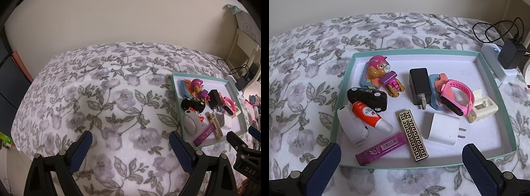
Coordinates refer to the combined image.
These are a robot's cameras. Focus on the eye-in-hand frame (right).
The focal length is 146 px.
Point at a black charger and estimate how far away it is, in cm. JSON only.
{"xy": [419, 85], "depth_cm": 22.9}
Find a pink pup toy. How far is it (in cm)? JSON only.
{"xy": [379, 69], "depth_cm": 24.0}
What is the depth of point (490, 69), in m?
0.304
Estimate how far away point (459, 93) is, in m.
0.265
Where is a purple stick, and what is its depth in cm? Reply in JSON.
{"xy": [380, 149], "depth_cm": 20.5}
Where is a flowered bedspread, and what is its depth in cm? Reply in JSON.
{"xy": [297, 95], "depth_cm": 28.5}
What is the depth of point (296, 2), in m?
0.426
